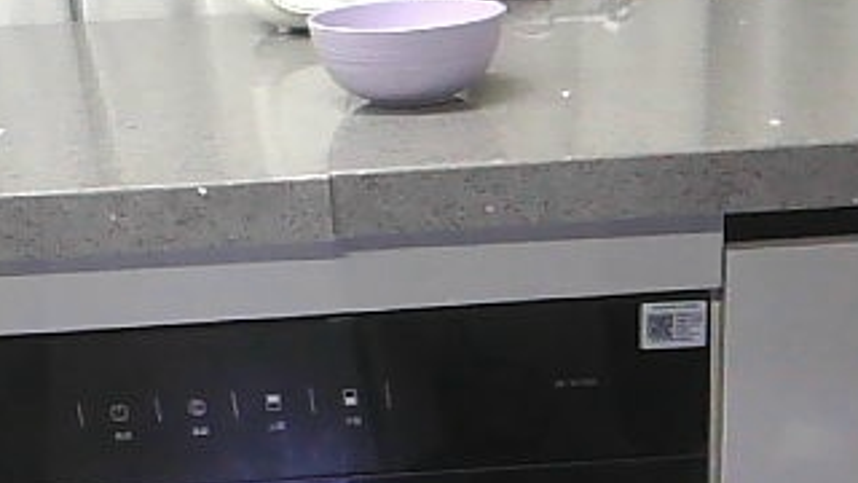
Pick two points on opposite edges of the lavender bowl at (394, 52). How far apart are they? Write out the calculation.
Real span ~ 11.5 cm
Endpoints: (320, 52), (494, 52)
Apparent span = 494 - 320 = 174 px
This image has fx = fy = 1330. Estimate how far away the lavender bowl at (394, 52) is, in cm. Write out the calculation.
Distance = focal length * real span / apparent span = 1330 * 11.5 / 174 = 87.9 cm
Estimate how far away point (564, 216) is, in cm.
76.5
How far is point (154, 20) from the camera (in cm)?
132.6
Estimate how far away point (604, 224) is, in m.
0.78
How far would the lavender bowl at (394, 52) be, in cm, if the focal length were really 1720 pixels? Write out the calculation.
Distance = focal length * real span / apparent span = 1720 * 11.5 / 174 = 113.7 cm
